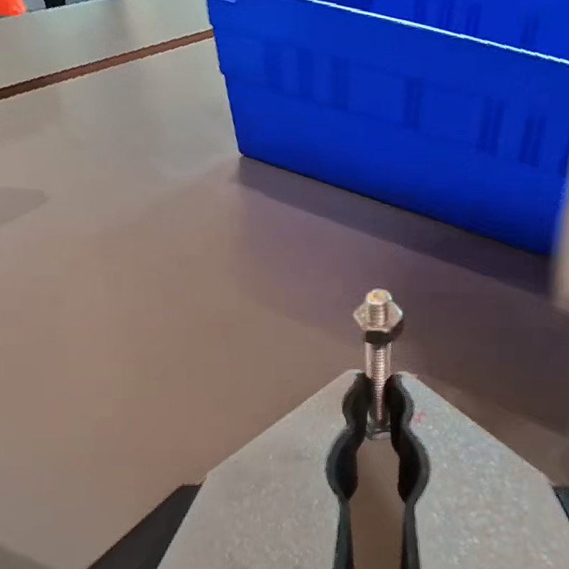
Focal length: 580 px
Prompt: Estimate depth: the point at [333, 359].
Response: The point at [333, 359] is at a depth of 10.6 inches.

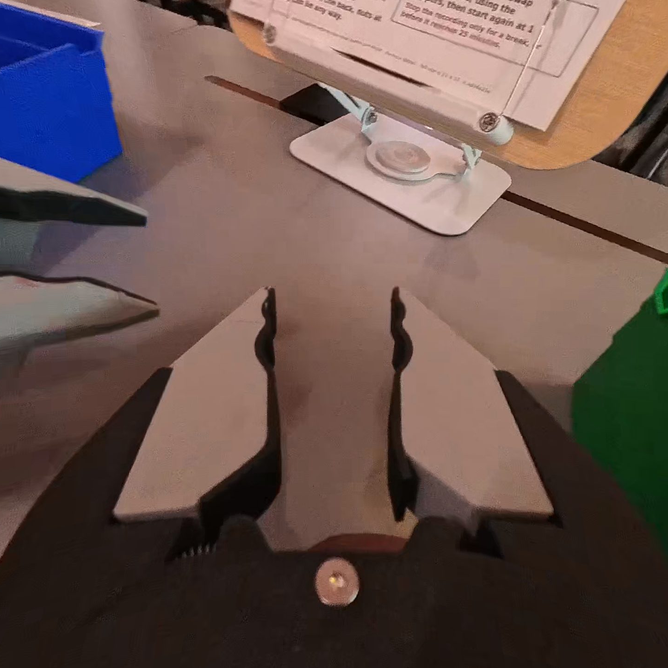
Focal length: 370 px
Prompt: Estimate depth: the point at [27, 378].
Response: The point at [27, 378] is at a depth of 9.1 inches.

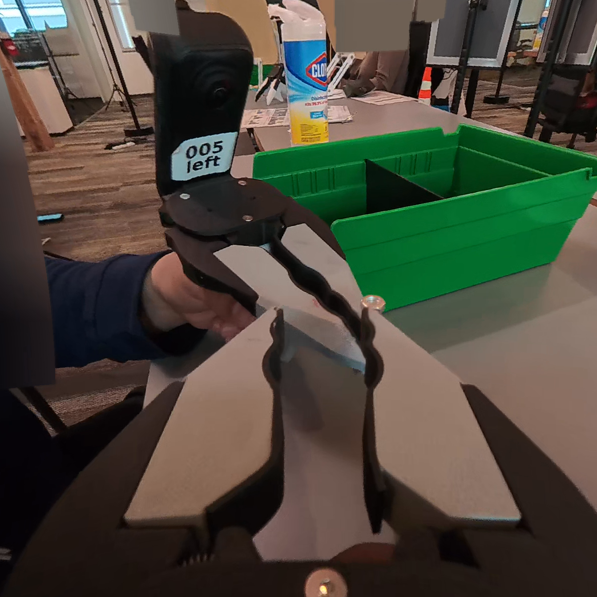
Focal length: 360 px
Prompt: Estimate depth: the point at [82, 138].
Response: The point at [82, 138] is at a depth of 202.8 inches.

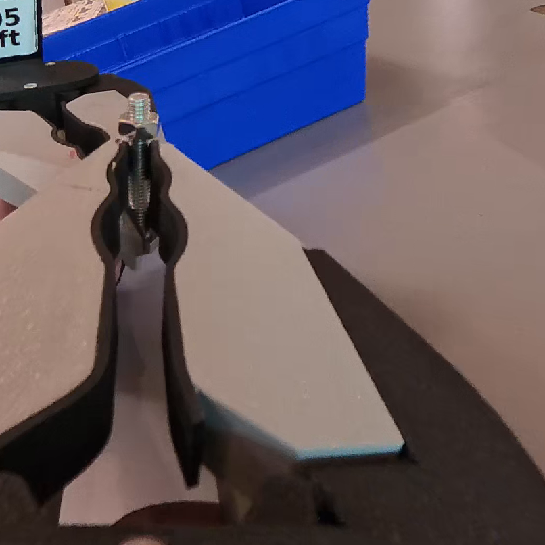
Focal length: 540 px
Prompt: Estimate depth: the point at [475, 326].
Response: The point at [475, 326] is at a depth of 10.4 inches.

